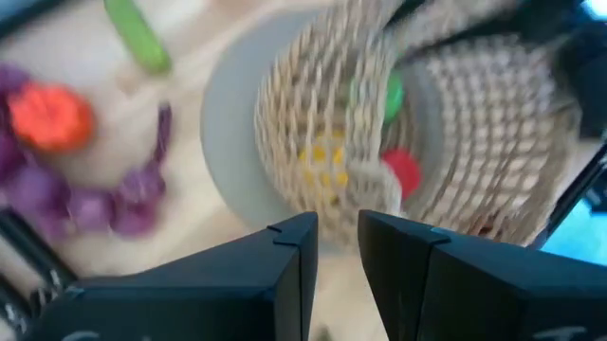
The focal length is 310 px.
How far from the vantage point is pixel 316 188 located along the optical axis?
0.303 meters

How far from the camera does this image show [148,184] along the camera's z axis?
0.351 meters

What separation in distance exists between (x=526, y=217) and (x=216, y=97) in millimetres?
414

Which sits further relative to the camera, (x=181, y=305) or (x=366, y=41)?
(x=366, y=41)

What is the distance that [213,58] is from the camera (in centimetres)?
44.3

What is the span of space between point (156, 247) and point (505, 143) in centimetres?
47.1

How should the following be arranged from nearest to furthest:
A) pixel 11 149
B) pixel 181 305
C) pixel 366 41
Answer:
pixel 181 305
pixel 366 41
pixel 11 149

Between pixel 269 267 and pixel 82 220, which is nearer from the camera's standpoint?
pixel 269 267

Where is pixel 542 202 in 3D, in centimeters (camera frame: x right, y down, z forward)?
(25.4, 3.2, 32.5)

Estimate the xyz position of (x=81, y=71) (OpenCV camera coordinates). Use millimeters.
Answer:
(-298, -134, 403)

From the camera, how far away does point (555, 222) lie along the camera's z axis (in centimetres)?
55.1

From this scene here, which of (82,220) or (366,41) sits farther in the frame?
(82,220)

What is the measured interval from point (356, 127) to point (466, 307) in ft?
0.675

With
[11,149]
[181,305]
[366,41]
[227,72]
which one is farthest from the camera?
[227,72]

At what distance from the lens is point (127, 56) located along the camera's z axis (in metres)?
0.417

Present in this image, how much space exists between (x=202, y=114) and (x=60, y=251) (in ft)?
0.809

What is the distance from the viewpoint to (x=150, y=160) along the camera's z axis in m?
0.395

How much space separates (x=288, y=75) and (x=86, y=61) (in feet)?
0.959

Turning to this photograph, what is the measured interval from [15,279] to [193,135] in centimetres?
26.6

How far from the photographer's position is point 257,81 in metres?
0.449

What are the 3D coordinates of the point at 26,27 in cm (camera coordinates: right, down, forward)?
(-36.1, -18.6, 39.2)

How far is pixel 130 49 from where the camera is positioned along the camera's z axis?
41.8 cm

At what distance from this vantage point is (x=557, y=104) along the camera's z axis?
0.345 meters
